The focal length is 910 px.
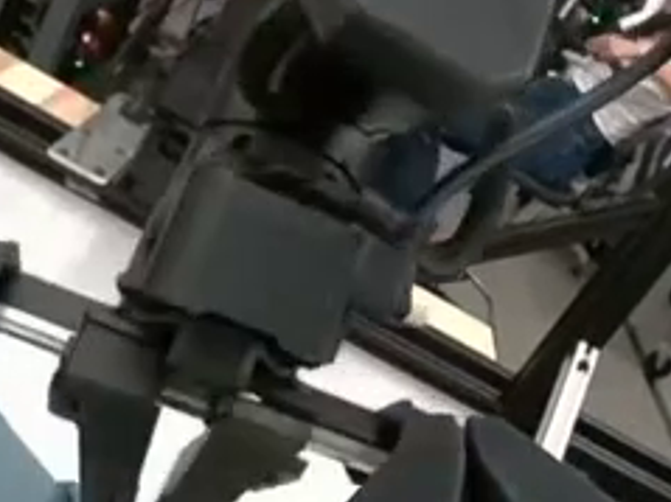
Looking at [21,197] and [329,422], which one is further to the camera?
[21,197]

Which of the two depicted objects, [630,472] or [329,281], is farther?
[630,472]

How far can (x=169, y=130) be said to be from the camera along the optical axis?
71.8 centimetres

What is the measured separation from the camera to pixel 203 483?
0.252m

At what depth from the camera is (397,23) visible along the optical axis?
21.2cm

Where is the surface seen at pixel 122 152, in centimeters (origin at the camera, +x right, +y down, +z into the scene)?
(-17.3, -7.9, 75.3)

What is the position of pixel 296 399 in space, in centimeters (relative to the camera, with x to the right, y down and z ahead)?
(-1.1, 4.3, 26.2)

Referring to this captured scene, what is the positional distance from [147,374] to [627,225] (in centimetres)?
55.3

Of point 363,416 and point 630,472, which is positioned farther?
point 630,472

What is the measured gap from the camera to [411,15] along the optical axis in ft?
0.702

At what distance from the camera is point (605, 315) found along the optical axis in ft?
2.450

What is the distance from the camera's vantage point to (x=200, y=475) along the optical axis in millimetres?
252

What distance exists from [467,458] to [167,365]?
16.8 cm

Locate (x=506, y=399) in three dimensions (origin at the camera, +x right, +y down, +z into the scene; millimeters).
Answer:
(151, 131, 788)

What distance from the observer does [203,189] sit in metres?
0.243

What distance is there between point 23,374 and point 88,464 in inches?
12.17

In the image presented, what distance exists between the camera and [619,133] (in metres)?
2.628

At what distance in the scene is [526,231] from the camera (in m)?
0.723

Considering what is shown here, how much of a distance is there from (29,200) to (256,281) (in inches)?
19.54

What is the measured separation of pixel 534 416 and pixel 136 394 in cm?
58.1

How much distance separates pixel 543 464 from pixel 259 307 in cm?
15.9
